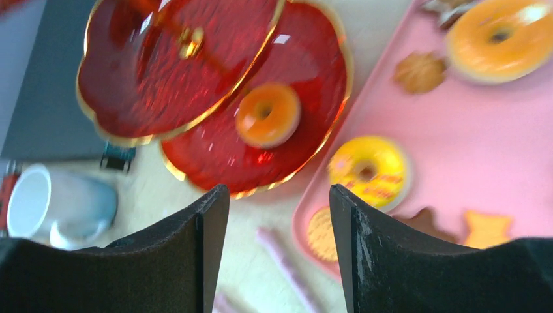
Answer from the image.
the pink tray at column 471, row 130 approach depth from the jaw tips: 8 centimetres
the yellow doughnut at column 369, row 165 horizontal offset from tool tip: right by 7 centimetres
the pink tray left-right offset relative to the gripper: right by 16 centimetres
the lilac-handled utensil at column 265, row 236 left or right of hand: left
